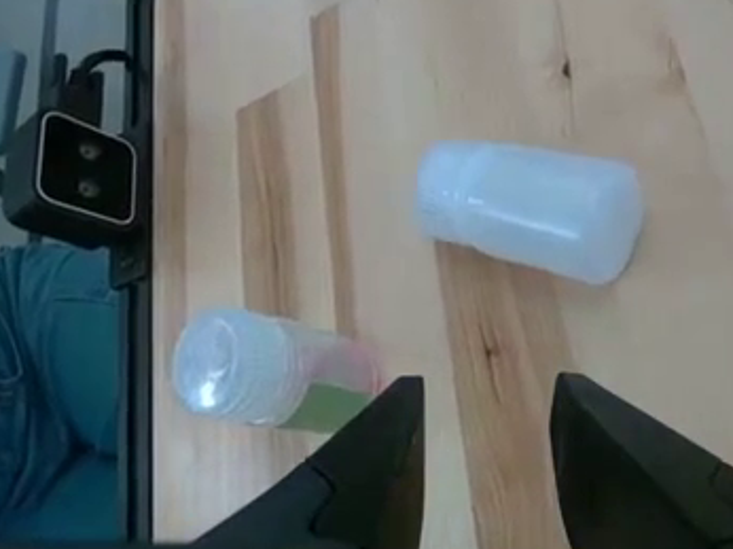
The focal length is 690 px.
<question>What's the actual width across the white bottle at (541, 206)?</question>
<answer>approx. 3.2 centimetres</answer>
